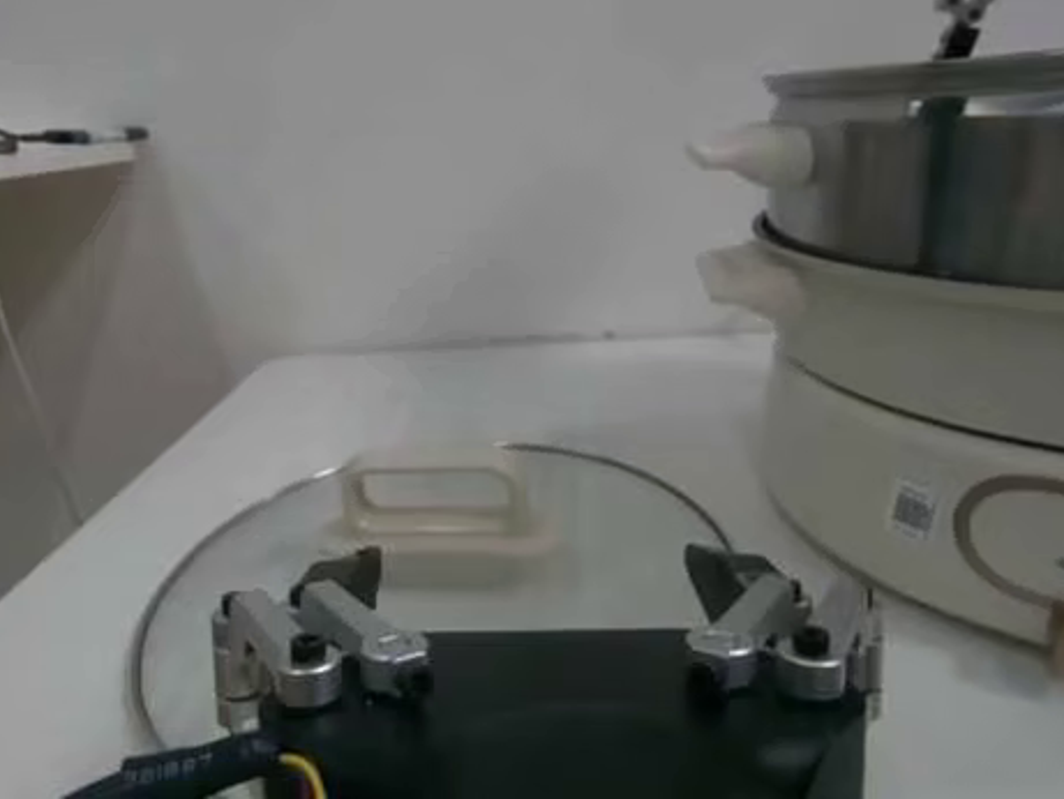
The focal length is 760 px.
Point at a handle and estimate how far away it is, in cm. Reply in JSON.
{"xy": [748, 280], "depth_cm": 36.1}
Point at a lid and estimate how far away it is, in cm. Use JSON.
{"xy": [578, 566], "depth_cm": 38.0}
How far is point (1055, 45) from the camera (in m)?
0.59
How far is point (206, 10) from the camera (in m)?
0.66
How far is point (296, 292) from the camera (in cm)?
73.6
